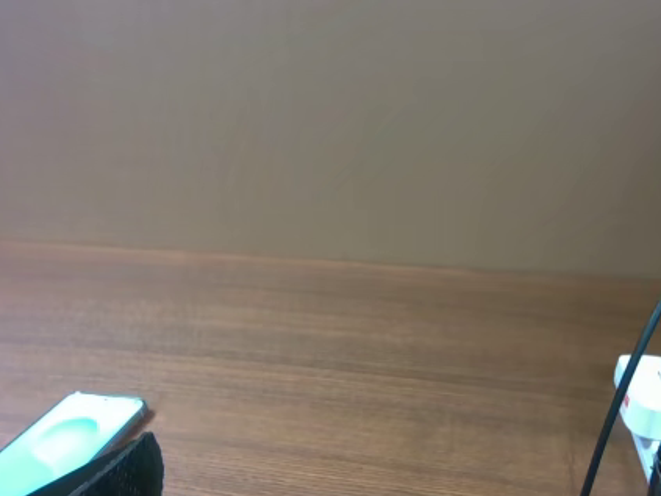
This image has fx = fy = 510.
how far is the phone at (x=91, y=420) in front of gripper along the direction its pointing
A. 218 millimeters
B. 104 millimeters
A
Camera view: the phone at (x=91, y=420) left or right of the gripper?
A. left
B. right
A
